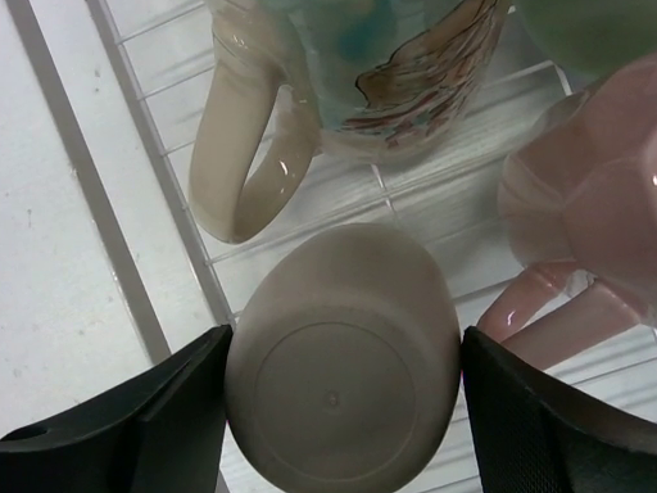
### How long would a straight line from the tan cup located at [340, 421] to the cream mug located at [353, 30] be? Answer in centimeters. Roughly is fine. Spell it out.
Eight centimetres

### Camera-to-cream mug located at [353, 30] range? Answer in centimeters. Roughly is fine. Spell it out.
Nine centimetres

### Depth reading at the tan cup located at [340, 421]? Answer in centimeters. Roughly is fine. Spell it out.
Eleven centimetres

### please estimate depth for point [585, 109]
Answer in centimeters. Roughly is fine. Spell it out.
Thirteen centimetres

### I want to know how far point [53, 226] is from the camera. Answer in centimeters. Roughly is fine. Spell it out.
Twenty-eight centimetres

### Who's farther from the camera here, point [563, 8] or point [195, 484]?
Point [563, 8]

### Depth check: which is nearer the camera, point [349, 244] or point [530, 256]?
Point [349, 244]

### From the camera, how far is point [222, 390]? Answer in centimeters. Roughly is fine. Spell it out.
Thirteen centimetres

